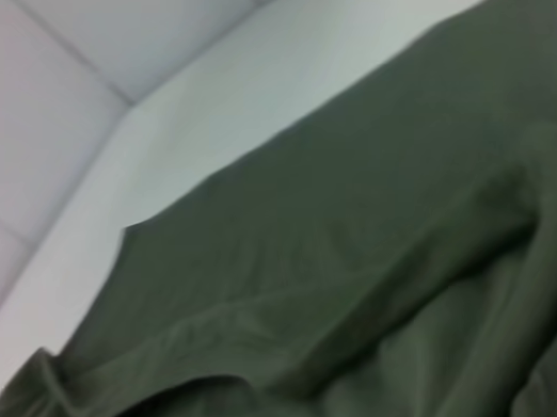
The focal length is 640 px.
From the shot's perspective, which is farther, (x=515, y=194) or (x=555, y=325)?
(x=515, y=194)

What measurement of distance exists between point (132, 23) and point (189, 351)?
844 mm

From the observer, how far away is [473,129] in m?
0.40

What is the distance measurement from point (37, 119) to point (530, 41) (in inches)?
37.05

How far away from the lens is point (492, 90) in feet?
1.36

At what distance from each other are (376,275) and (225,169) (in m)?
0.34

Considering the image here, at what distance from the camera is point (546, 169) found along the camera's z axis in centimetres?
32.0

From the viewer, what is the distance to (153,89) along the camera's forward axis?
126.3cm

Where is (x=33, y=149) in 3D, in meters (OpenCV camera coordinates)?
(-0.423, -0.102, 1.129)

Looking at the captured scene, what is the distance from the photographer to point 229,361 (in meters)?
0.41

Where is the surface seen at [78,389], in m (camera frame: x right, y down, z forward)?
(-0.164, 0.149, 0.539)

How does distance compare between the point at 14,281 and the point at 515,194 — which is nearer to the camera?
the point at 515,194

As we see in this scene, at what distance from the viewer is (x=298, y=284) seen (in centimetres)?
42.6

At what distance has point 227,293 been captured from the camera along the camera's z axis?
0.49 metres

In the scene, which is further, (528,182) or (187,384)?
(187,384)

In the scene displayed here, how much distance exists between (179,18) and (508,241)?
0.92 m

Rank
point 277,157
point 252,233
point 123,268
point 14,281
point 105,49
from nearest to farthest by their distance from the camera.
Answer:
1. point 252,233
2. point 277,157
3. point 123,268
4. point 14,281
5. point 105,49

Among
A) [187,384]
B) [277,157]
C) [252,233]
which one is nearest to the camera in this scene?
[187,384]

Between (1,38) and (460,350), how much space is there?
1.09m

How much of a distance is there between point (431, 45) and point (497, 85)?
122mm

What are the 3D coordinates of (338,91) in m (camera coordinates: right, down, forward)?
(0.056, -0.109, 0.597)

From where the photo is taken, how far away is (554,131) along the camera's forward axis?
33.5 centimetres

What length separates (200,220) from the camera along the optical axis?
63.1 cm
